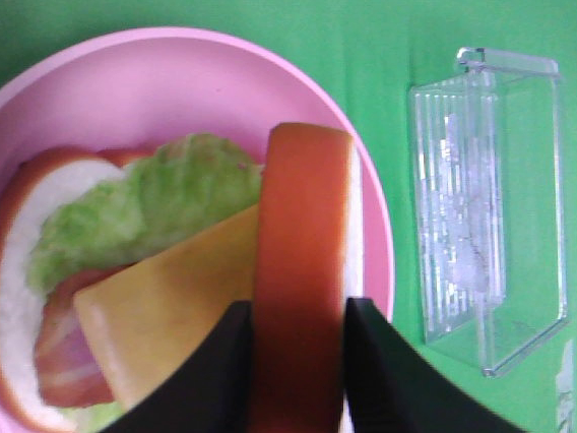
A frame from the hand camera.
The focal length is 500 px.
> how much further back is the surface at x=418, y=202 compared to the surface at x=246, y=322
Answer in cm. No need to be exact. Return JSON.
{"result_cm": 22}
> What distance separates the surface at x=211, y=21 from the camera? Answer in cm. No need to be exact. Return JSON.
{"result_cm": 21}
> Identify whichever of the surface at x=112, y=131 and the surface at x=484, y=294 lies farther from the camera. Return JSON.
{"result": "surface at x=484, y=294"}
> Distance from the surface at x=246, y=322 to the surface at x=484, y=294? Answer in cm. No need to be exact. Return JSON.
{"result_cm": 23}
